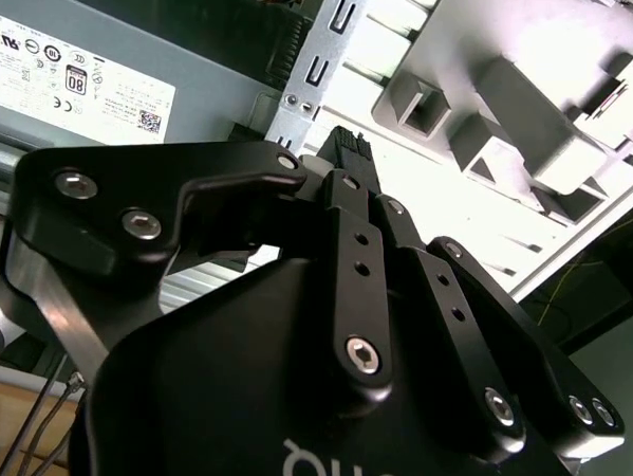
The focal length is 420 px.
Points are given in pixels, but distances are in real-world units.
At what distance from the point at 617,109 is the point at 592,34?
0.063 meters

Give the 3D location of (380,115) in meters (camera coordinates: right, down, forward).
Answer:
(0.054, -0.103, 0.352)

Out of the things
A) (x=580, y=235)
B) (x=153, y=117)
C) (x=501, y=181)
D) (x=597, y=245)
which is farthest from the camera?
(x=597, y=245)

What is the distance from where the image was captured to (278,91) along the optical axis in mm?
185

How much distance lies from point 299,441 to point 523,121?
0.257 metres

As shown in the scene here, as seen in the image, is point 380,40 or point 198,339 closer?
point 198,339

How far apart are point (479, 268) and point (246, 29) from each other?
246 millimetres

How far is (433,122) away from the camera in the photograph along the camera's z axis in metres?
0.314

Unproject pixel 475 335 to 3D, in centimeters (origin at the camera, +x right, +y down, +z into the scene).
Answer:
(3.4, 2.1, 9.0)

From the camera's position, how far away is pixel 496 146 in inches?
14.25

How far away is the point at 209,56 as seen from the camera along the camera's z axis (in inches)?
7.02

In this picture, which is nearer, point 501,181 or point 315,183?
point 315,183

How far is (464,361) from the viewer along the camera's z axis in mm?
80

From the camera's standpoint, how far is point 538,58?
1.036ft

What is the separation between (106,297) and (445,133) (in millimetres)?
337

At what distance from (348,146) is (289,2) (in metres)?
0.186

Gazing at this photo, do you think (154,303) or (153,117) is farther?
(153,117)

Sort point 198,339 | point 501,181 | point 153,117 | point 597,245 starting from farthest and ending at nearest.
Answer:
point 597,245 → point 501,181 → point 153,117 → point 198,339

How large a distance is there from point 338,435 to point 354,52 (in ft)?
1.025

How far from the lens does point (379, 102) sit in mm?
344

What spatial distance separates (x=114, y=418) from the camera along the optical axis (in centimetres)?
5.4

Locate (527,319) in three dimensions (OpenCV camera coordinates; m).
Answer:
(0.057, 0.022, 0.113)

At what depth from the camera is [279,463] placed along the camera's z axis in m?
0.057
